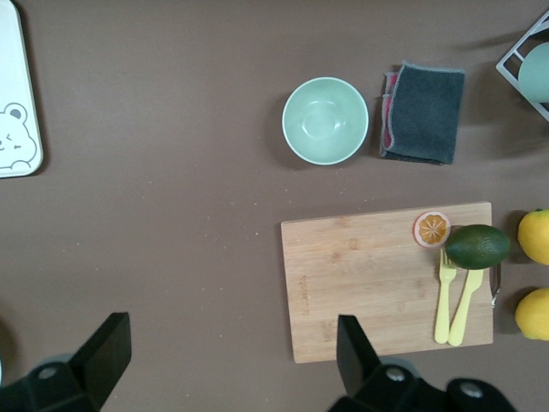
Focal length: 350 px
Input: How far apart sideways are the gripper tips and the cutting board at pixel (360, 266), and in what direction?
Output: Right: 173 millimeters
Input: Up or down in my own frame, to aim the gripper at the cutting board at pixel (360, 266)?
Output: Down
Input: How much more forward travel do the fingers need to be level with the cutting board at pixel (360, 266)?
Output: 382 millimeters
